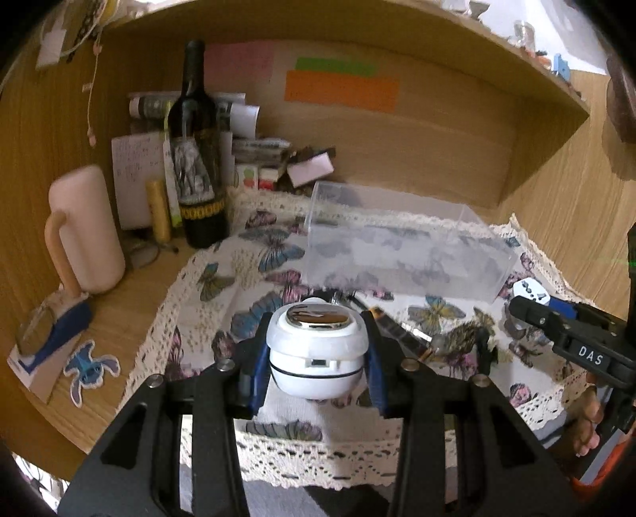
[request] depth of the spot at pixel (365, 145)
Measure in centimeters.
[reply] about 42.9 centimeters
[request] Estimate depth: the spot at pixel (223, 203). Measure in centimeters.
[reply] about 32.0 centimeters
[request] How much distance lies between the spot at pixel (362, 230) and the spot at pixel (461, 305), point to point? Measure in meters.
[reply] about 0.165 meters
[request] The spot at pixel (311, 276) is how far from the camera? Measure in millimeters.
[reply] about 264 millimeters
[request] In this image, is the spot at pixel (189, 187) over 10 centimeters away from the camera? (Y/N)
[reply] Y
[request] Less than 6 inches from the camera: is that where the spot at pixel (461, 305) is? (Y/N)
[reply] N
